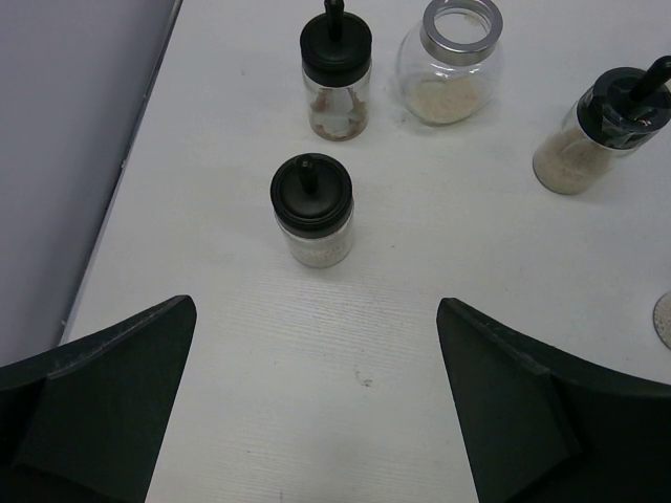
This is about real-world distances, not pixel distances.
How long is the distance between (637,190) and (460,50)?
0.234m

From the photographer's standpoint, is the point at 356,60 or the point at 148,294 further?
the point at 148,294

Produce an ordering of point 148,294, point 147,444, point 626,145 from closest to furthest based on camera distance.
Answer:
point 147,444
point 626,145
point 148,294

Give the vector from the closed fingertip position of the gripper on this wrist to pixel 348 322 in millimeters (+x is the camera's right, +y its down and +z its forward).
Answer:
(22, 42, 230)

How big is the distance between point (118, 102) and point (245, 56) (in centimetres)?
15.6

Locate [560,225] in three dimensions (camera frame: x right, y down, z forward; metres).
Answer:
(0.224, -0.032, 0.397)

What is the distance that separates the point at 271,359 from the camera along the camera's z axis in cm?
37.3

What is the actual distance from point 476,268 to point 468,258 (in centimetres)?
1.3

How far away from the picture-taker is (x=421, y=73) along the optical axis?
372mm

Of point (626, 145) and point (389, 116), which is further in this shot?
point (389, 116)

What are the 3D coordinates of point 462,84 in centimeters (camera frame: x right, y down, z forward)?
(12.1, -16.0, 37.4)

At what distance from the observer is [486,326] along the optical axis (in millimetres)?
110

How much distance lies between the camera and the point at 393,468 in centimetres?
34.2

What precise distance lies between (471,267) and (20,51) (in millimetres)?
440

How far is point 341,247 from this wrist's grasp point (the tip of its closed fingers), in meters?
0.219

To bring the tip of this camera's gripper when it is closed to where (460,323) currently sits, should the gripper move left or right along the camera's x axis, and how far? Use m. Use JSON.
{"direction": "right", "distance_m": 0.045}

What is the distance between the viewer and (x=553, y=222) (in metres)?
0.399

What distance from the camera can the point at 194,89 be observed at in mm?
463

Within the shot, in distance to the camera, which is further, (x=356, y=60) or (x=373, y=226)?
(x=373, y=226)

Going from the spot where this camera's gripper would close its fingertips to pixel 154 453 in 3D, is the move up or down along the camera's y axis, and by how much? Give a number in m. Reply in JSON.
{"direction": "down", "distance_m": 0.039}

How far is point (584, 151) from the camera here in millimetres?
346

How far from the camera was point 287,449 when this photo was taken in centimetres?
35.0

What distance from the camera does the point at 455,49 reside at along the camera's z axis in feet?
1.119

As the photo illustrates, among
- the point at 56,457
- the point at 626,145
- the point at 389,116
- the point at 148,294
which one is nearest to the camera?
the point at 56,457

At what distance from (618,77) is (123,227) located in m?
0.463

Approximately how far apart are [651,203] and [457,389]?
1.317ft

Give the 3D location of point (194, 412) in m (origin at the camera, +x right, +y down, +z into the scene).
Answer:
(-0.122, 0.137, 0.363)
